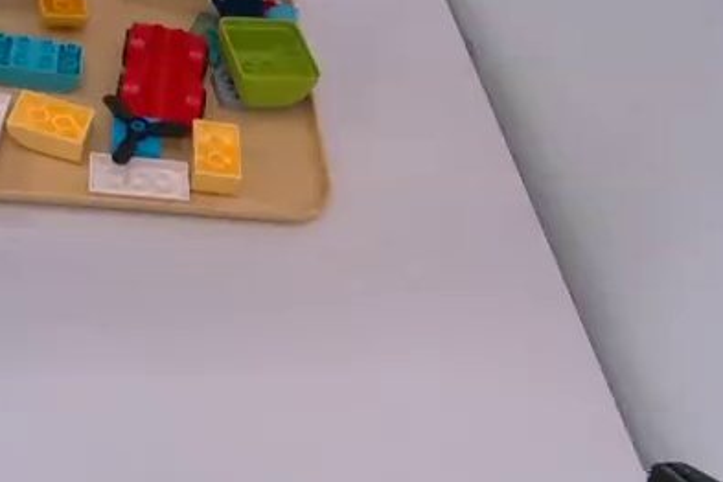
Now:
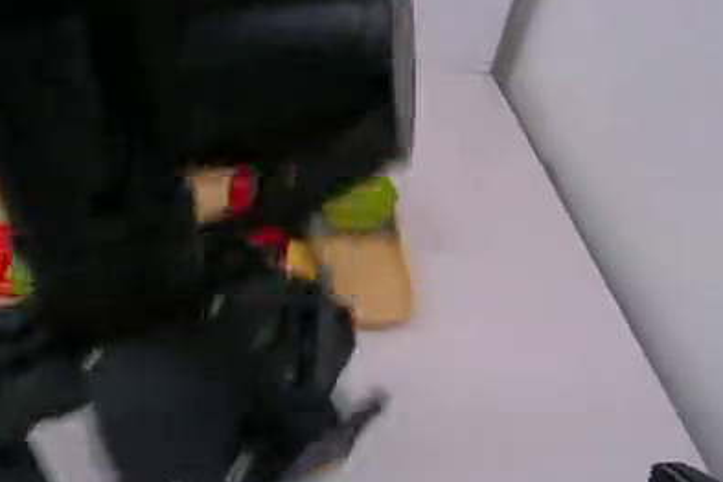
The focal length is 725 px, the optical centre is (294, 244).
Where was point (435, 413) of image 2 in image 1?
[350, 320]
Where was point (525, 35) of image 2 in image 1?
out of view
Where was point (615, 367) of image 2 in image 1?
[527, 270]
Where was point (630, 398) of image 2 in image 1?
[539, 304]
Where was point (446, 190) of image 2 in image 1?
[365, 64]
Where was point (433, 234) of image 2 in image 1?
[351, 115]
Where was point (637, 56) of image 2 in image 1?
out of view
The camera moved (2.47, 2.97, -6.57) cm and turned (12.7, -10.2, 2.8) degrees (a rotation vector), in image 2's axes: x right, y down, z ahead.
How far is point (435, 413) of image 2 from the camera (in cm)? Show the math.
Same point in image 1: (350, 320)
Lens distortion: small
Corrected for the turn = (350, 320) rotated by (-12.7, 10.2, -2.8) degrees = (498, 488)
Shift in y = 488 - 413 = 75 px
Pixels from centre = 488 - 244 = 244 px
Depth = (focal length × move down - pixels from centre × move ahead) / shift = (725 × 2.97 - 244 × (-6.57)) / 75 = (2153.25 - (-1603.08)) / 75 = 3756.33 / 75 = 50.1 cm
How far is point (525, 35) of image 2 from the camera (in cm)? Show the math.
Same point in image 1: out of view, so can't triangulate
Depth ≈ 85.1 cm
